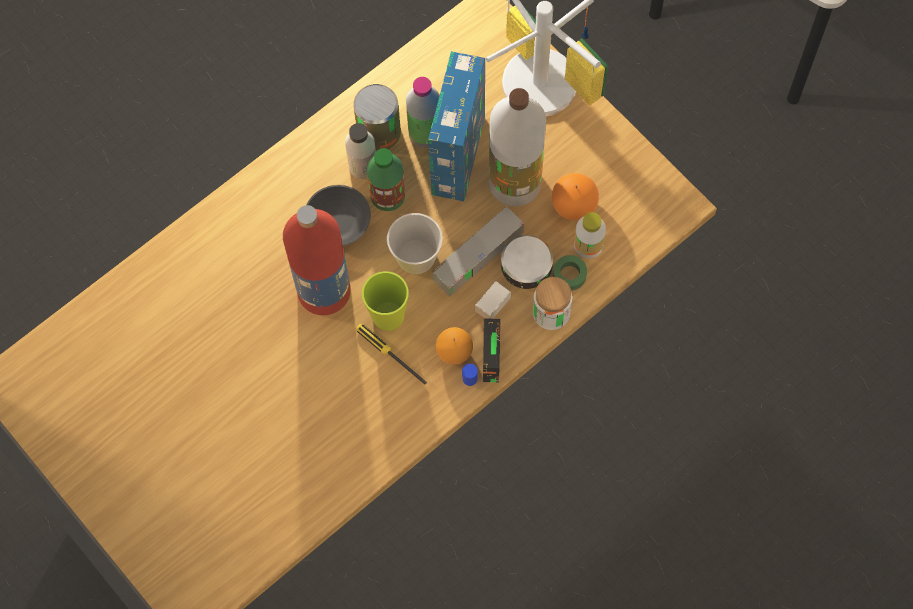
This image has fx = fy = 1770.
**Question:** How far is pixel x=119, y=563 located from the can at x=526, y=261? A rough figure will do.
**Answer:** 0.8 m

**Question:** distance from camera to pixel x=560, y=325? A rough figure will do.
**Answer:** 2.9 m

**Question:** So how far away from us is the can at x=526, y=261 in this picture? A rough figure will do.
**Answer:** 2.9 m

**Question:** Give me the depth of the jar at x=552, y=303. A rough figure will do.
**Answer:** 2.8 m

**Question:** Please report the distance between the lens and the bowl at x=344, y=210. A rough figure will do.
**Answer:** 3.0 m

